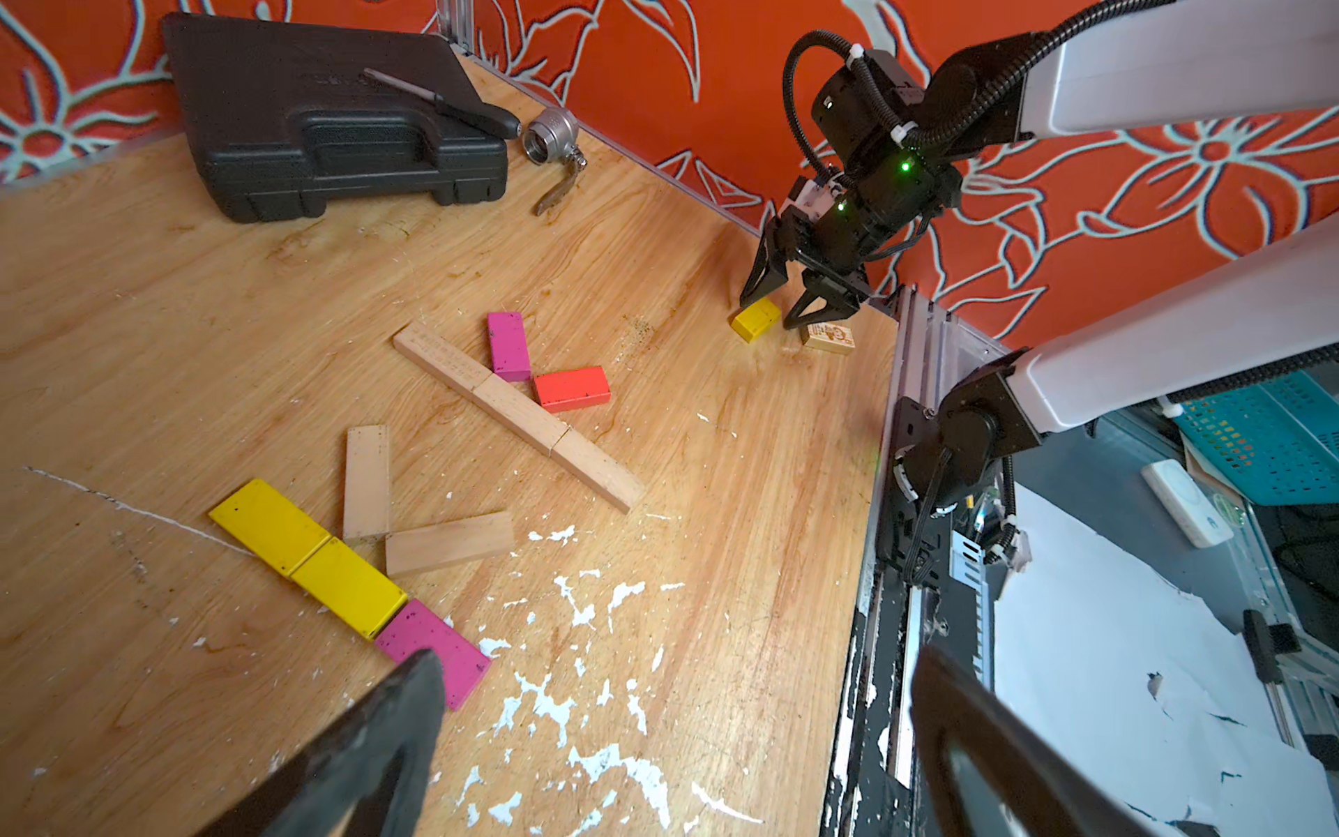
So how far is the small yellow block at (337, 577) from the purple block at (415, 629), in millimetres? 55
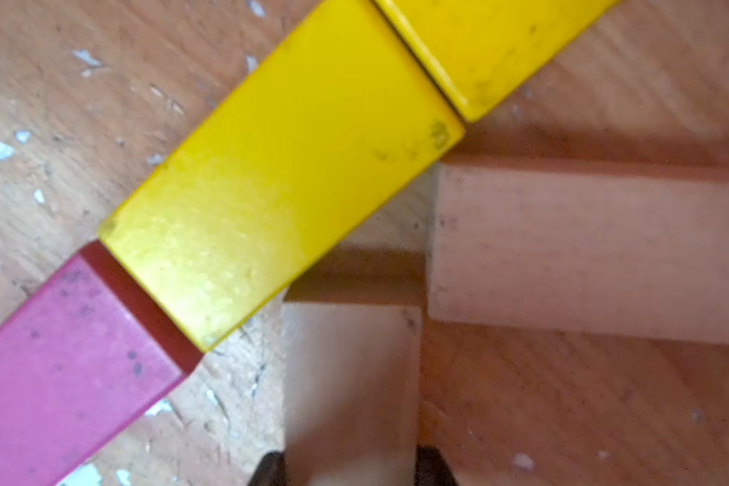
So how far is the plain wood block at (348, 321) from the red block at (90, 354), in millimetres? 47
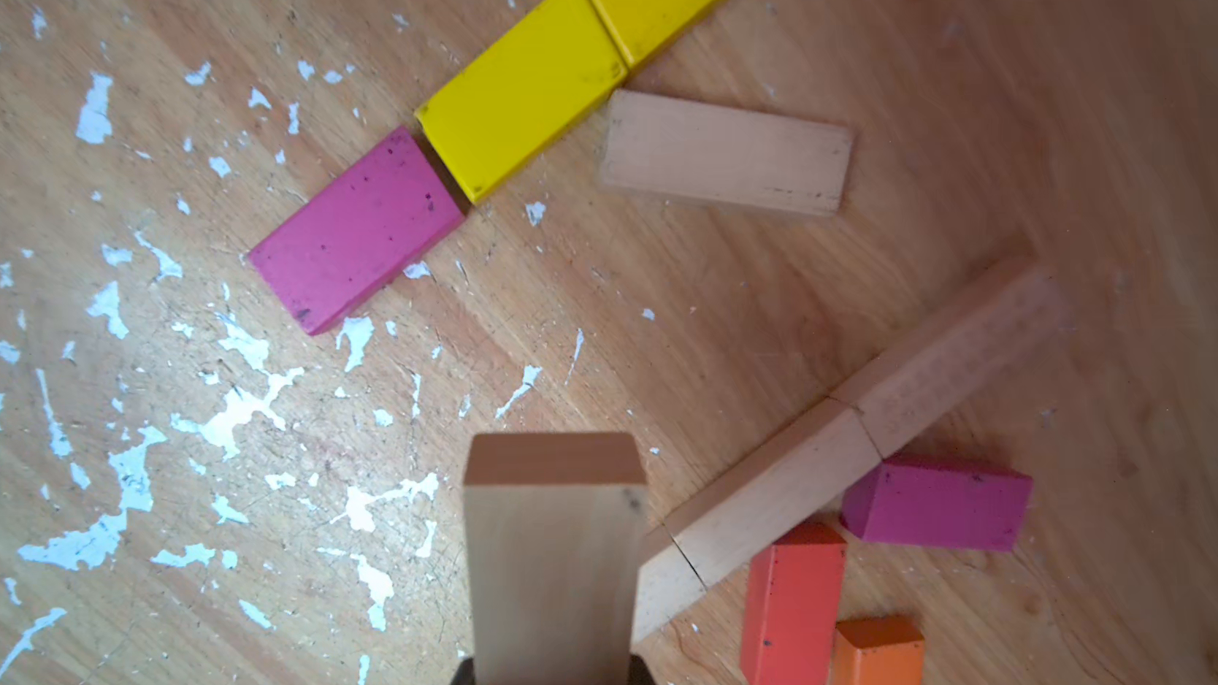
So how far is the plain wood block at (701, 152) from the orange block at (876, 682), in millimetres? 199
